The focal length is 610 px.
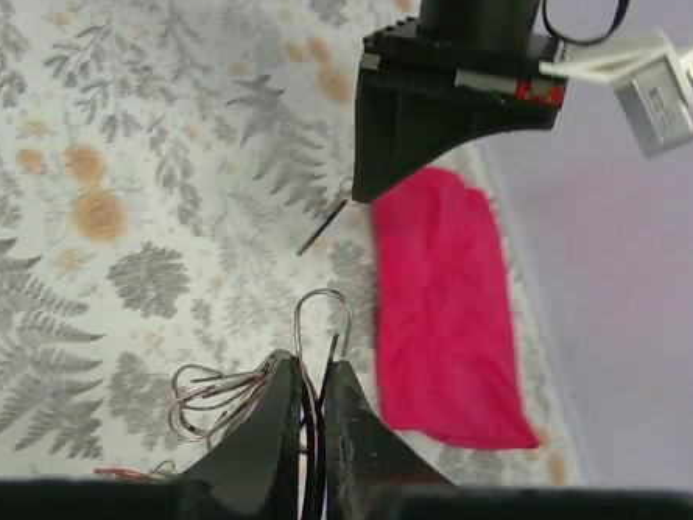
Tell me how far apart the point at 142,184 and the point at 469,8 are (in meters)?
0.287

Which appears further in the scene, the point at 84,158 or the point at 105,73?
the point at 105,73

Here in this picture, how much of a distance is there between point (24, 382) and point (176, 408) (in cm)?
10.4

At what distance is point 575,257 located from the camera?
765mm

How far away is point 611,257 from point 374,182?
0.479 metres

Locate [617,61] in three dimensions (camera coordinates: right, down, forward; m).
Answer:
(0.116, -0.085, 0.270)

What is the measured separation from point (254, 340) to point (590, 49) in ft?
1.053

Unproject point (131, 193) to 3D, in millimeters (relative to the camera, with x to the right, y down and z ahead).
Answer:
(-163, -50, 459)

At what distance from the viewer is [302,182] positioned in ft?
1.904

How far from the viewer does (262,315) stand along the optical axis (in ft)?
1.651

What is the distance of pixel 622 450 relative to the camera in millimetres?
742

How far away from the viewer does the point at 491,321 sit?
684mm

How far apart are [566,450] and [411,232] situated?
0.343m

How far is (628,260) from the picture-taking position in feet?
2.359

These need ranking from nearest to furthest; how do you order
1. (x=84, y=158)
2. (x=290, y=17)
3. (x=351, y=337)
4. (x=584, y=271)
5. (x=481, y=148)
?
(x=84, y=158) → (x=351, y=337) → (x=290, y=17) → (x=584, y=271) → (x=481, y=148)

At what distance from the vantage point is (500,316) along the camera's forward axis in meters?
0.700

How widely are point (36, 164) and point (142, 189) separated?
77 millimetres

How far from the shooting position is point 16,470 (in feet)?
1.146

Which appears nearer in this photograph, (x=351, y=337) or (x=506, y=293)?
(x=351, y=337)

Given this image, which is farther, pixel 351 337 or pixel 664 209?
pixel 664 209

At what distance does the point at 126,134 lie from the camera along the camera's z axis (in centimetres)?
47.2

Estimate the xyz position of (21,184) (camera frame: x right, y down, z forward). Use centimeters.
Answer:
(-22.1, -5.1, 40.6)

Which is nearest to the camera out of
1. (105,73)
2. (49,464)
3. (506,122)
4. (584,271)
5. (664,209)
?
(506,122)
